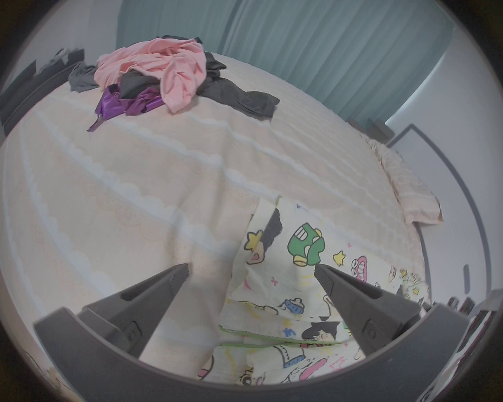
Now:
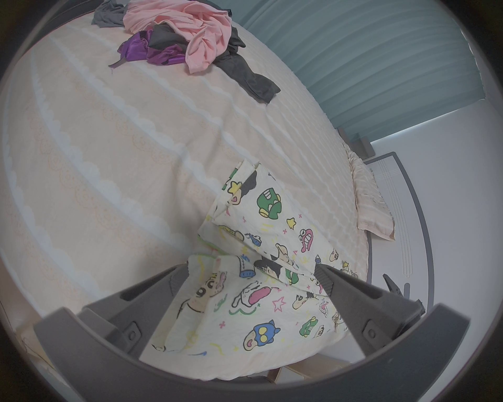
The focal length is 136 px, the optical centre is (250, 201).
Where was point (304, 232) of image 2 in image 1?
[357, 262]
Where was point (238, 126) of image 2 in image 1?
[244, 157]
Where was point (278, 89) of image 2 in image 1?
[277, 100]
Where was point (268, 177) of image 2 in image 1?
[298, 210]
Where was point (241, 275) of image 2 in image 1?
[285, 366]
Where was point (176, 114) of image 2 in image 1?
[162, 167]
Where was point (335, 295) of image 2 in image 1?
on the gripper
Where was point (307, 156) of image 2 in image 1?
[333, 163]
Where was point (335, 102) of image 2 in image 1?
[336, 96]
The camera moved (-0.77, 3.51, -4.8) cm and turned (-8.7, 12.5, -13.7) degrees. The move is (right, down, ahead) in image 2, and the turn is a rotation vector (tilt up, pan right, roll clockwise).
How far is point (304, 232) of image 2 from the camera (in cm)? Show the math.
Match in image 1: (357, 262)
Lens distortion: too large to triangulate
Depth by eye ≈ 24.0 cm
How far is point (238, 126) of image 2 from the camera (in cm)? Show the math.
Match in image 1: (244, 157)
Lens distortion: too large to triangulate
Depth by eye ≈ 20.8 cm
